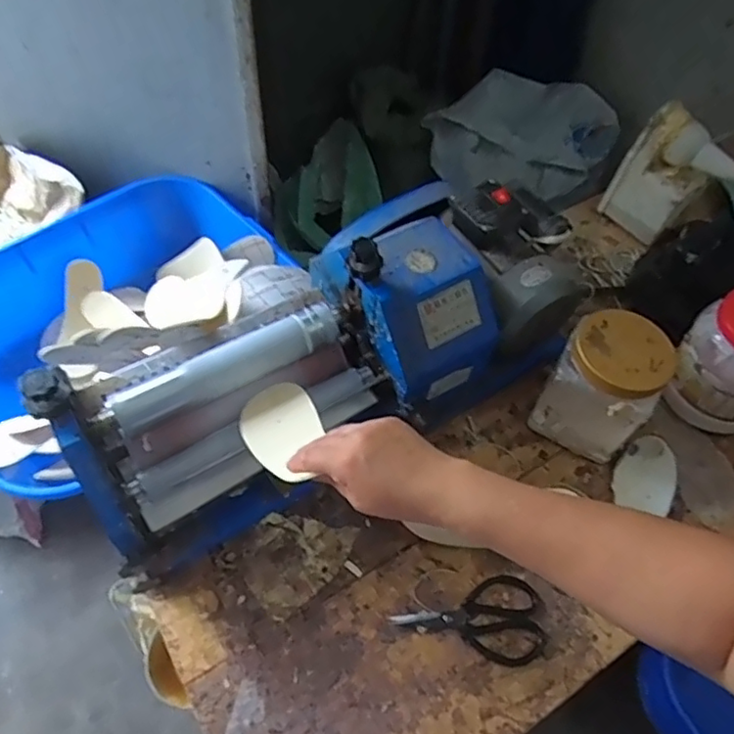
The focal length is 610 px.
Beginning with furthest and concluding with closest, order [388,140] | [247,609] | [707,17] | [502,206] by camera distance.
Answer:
[388,140] > [707,17] > [502,206] > [247,609]

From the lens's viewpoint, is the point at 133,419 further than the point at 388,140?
No

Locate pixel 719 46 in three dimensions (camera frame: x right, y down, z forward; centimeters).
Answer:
(71.7, -65.1, 123.3)

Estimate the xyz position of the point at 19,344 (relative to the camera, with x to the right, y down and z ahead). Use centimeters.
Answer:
(-67.0, -4.4, 116.9)

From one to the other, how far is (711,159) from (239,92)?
762 millimetres

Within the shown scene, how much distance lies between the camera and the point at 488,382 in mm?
856

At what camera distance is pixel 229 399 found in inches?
26.87

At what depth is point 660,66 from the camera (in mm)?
1434

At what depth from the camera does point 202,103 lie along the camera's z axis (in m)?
1.08

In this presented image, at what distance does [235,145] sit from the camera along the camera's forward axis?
44.38 inches

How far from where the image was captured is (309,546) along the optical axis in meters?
0.75

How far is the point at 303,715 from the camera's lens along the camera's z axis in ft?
2.13

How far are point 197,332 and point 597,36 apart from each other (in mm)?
1364

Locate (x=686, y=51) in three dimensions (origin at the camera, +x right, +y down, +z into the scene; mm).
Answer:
(702, -693, 1333)

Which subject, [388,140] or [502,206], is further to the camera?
[388,140]

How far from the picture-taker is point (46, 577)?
4.572ft

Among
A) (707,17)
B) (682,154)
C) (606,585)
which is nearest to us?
(606,585)

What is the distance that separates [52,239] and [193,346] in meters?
0.59

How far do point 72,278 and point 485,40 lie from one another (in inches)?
53.47

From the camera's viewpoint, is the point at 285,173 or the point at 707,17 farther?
the point at 285,173

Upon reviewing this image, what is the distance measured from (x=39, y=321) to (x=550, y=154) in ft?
3.93

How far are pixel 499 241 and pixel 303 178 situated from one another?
100.2cm

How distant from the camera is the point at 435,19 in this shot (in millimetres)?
1822
